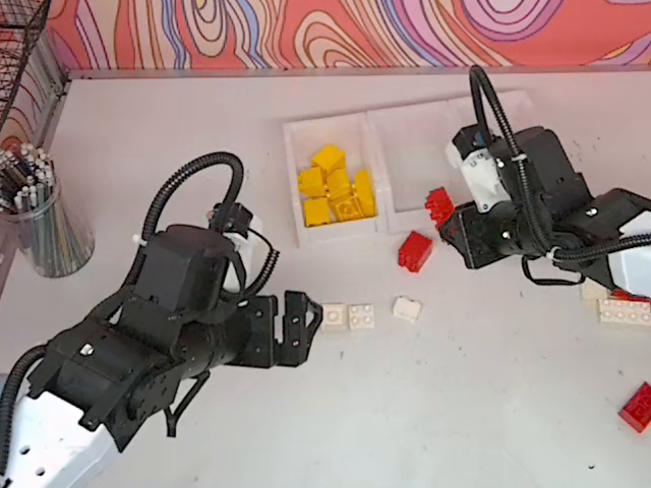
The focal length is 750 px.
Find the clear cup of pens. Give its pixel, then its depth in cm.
(20, 184), 88.6 cm
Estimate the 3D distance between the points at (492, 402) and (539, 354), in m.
0.086
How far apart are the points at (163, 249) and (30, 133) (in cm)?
76.5
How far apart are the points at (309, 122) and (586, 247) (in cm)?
53.1
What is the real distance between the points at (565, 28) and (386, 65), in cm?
30.7
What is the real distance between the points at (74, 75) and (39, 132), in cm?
11.5
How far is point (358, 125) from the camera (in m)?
1.074
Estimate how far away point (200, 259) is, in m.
0.575
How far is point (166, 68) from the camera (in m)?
1.284
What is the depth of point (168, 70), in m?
1.288
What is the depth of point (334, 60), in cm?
127.7
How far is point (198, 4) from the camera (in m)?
1.193
